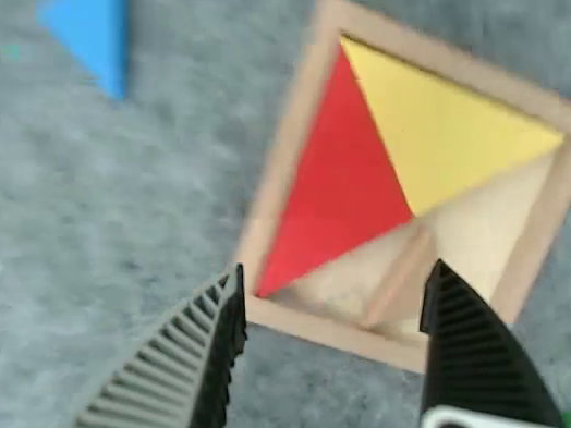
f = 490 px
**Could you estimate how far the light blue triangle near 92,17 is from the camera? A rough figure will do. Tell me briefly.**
6 inches or so.

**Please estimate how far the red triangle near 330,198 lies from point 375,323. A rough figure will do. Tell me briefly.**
Around 2 inches, point to point.

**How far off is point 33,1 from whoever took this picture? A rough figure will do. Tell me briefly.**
It's 7 inches away.

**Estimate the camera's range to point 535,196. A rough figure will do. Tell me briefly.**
It's roughly 8 inches from the lens.

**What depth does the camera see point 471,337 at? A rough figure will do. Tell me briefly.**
Roughly 4 inches.

